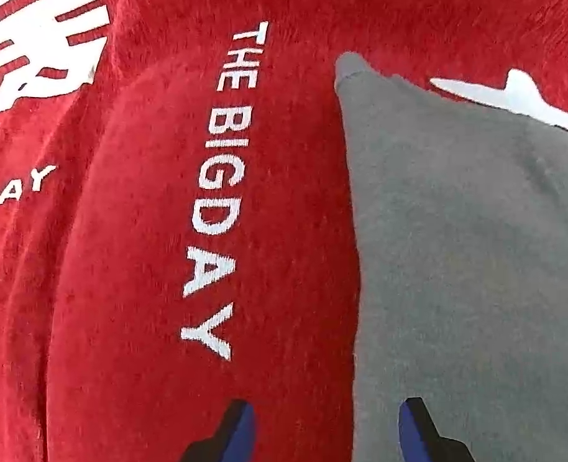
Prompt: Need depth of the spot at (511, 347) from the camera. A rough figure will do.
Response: It's roughly 17 centimetres from the lens.

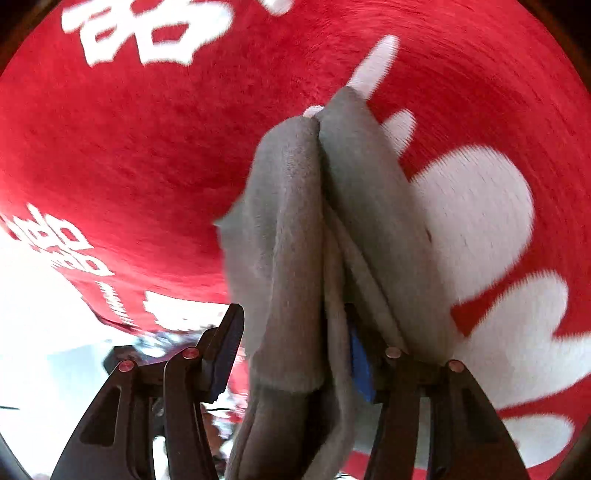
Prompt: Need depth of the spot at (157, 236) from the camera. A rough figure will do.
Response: It's roughly 29 centimetres from the lens.

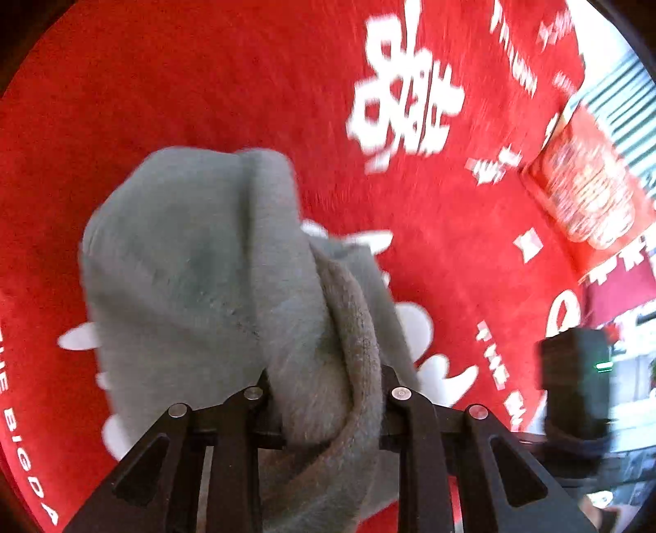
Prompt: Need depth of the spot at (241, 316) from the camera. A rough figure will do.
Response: It's roughly 11 centimetres from the lens.

